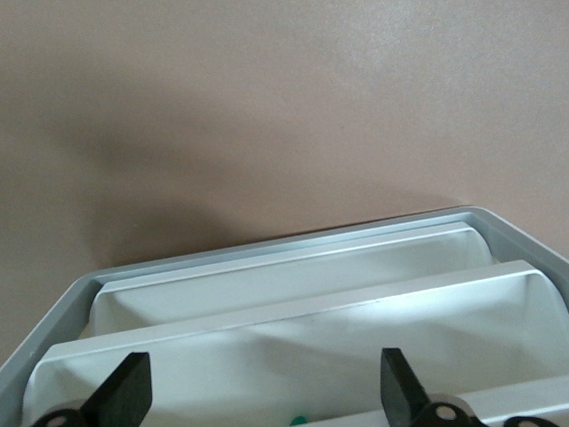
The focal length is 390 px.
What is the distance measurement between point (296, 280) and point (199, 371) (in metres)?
0.087

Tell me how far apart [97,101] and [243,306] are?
0.157 m

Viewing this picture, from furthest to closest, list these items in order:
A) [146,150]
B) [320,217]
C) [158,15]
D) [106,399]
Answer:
[320,217], [146,150], [158,15], [106,399]

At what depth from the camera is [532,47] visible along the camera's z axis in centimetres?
23.4

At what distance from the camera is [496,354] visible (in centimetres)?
20.3

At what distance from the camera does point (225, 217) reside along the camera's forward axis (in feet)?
0.878

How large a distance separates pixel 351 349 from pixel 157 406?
0.105m

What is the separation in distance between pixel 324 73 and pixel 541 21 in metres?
0.135

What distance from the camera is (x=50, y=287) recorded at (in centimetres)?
28.2

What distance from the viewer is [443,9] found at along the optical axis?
0.224 metres

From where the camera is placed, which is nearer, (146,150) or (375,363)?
(375,363)

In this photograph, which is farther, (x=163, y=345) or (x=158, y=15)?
(x=158, y=15)

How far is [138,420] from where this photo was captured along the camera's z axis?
0.140 m

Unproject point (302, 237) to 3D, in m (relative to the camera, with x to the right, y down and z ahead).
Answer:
(0.012, 0.016, 0.268)

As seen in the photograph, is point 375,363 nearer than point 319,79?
Yes

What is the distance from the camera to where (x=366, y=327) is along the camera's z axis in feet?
0.639

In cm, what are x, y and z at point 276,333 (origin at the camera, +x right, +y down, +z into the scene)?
(-0.4, 6.0, 19.4)

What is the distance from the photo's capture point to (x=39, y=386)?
0.183 meters

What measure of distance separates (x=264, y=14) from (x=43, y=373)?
22.0cm

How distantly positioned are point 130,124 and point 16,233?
0.369 ft

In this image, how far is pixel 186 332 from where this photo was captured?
0.191m

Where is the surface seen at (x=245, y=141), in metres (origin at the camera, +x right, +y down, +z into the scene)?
(-0.024, -0.046, 0.248)

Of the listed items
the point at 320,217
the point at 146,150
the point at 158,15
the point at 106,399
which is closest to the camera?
the point at 106,399
